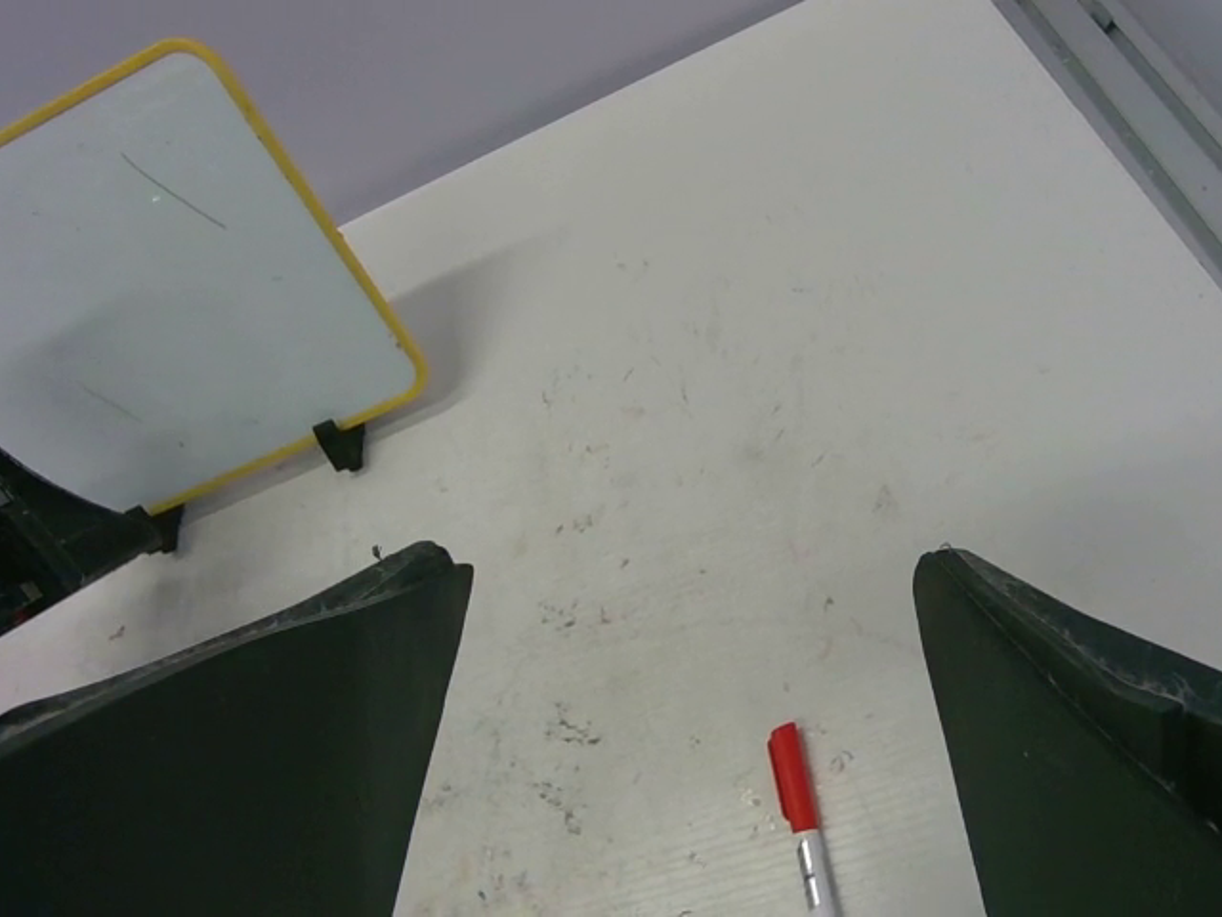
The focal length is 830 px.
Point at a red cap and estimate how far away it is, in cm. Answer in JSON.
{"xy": [797, 803], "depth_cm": 33.2}
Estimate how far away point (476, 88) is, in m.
0.591
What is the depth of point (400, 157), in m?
0.621
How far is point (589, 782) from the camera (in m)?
0.372
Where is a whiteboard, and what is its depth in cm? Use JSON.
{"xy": [151, 323], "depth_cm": 46.0}
